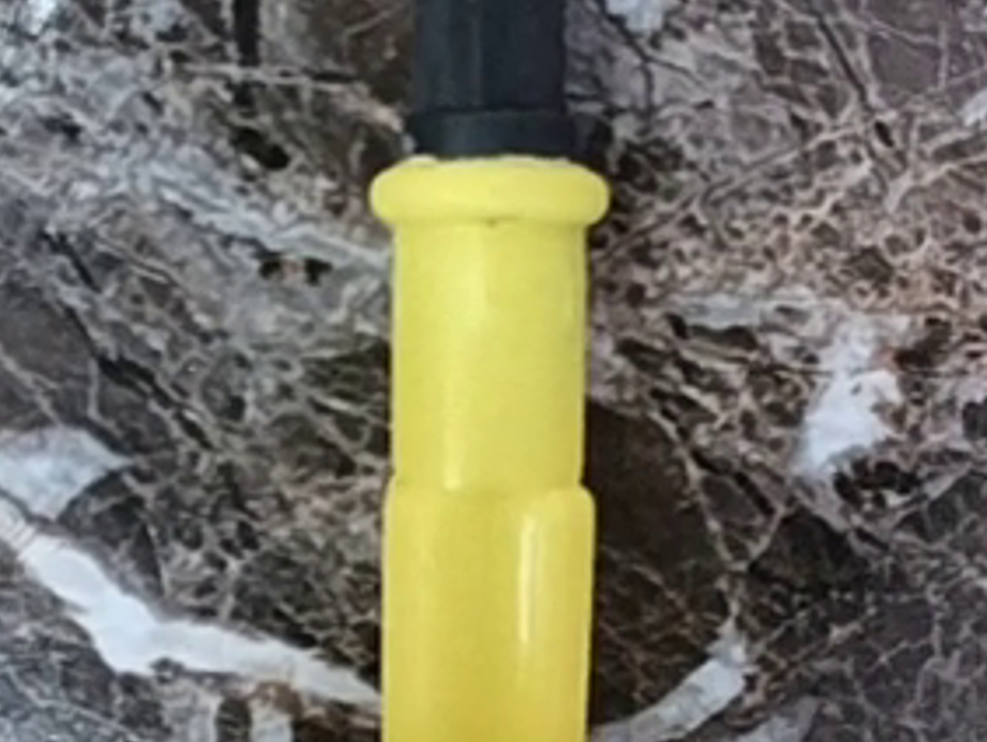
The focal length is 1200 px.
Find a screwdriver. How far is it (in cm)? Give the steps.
Location: (495, 201)
Opposite edges: (393, 274), (586, 274)
Apparent span = 586 - 393 = 193 px
Real span ≈ 1.5 cm
Distance from the camera = focal length * real span / apparent span = 1200 * 1.5 / 193 = 9.3 cm
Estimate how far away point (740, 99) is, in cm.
10.7
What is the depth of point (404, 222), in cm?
9.3
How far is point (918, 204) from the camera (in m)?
0.107
